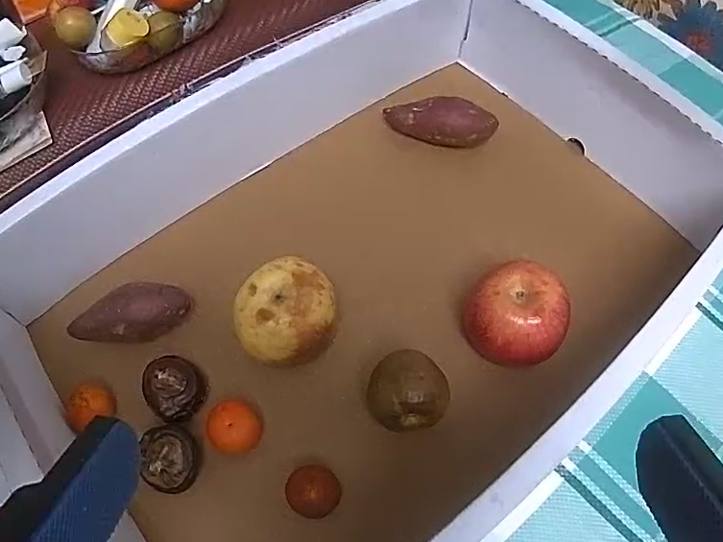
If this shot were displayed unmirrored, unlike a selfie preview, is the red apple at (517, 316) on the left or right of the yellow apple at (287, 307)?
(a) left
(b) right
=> (b)
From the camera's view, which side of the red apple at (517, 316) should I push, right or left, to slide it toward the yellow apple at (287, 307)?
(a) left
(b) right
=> (b)
